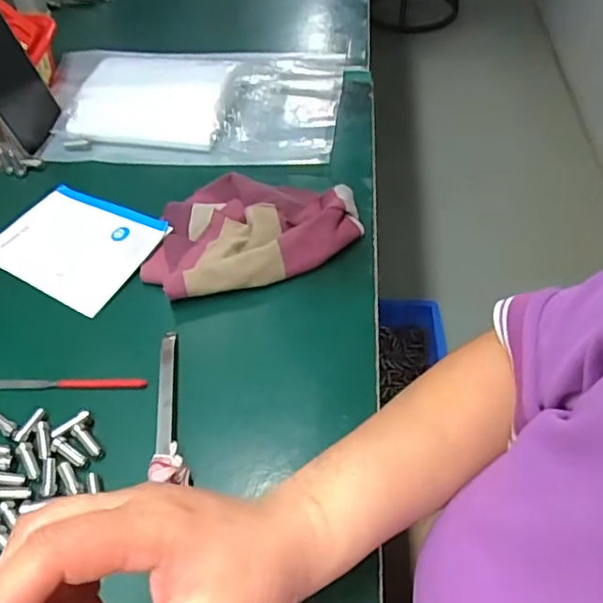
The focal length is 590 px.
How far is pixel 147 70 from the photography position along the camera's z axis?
0.617m

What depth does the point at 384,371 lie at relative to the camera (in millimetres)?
1279

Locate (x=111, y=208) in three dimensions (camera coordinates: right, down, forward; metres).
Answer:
(-0.171, -0.084, 0.530)

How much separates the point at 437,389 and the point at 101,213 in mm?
347

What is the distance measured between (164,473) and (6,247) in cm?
27.8

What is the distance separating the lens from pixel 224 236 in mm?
479

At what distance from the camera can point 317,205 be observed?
18.23 inches

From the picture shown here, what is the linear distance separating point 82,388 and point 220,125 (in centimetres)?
29.2

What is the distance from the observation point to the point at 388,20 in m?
2.392

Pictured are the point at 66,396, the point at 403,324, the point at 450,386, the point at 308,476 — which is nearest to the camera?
the point at 308,476

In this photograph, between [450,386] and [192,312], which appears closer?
[450,386]

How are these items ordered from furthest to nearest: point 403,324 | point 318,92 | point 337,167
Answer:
point 403,324
point 318,92
point 337,167

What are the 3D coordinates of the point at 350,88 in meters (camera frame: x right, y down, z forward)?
(0.052, -0.229, 0.643)

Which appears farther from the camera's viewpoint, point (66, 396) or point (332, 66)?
point (332, 66)

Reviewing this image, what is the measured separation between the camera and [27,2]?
32.07 inches

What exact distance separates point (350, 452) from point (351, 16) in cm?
65.4

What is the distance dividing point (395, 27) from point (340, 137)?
212.1 cm

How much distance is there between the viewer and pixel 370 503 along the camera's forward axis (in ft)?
0.869

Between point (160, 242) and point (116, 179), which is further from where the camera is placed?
point (116, 179)

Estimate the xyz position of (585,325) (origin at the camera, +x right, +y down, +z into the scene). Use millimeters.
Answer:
(129, 11, 271)

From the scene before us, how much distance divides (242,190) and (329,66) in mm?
236

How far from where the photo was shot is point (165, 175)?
58.9 cm

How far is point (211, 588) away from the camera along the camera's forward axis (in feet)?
0.685
